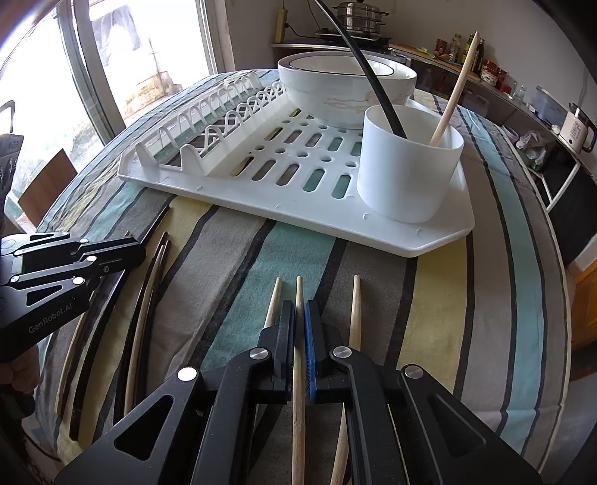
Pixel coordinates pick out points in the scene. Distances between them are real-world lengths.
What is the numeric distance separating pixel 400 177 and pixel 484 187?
16.3 centimetres

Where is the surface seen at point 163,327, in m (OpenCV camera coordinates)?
(-0.085, 0.049, 0.125)

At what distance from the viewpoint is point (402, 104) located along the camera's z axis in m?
0.179

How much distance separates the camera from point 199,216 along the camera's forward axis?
0.562ft

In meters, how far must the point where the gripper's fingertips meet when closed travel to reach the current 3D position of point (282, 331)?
0.036

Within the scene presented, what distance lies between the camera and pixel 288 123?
0.238 metres

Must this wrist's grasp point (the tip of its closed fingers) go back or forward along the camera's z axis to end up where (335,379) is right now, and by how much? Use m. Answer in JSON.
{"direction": "back", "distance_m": 0.059}

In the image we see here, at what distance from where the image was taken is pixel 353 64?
21.2 cm

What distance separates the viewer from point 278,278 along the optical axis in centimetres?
13.8

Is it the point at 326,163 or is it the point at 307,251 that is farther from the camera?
the point at 326,163

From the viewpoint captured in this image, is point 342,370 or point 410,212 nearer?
point 342,370

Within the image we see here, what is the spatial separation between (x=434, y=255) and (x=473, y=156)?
195 millimetres

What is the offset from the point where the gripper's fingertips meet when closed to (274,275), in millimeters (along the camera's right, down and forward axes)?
(-15, -21, 12)

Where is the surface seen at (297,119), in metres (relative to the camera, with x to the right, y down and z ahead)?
(0.001, -0.156, 0.242)

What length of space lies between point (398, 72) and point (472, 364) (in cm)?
27.4

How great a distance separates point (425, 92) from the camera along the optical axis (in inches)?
13.24

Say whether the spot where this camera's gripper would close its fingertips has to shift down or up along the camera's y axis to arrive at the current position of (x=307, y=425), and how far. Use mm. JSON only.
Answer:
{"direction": "down", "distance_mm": 53}

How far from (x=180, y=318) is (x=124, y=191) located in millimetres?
184

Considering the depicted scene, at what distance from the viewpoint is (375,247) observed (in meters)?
0.136

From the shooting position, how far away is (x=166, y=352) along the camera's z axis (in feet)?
0.379

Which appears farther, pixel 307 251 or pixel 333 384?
pixel 307 251

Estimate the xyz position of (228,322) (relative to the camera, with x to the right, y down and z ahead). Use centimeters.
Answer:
(-4.0, 4.2, 12.6)

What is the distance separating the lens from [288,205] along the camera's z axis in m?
0.155

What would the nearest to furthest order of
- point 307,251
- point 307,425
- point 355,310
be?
point 307,425 < point 355,310 < point 307,251

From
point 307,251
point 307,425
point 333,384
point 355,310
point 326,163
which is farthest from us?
point 326,163

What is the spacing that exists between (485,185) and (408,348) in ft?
0.684

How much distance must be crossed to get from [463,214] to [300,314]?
5.38 inches
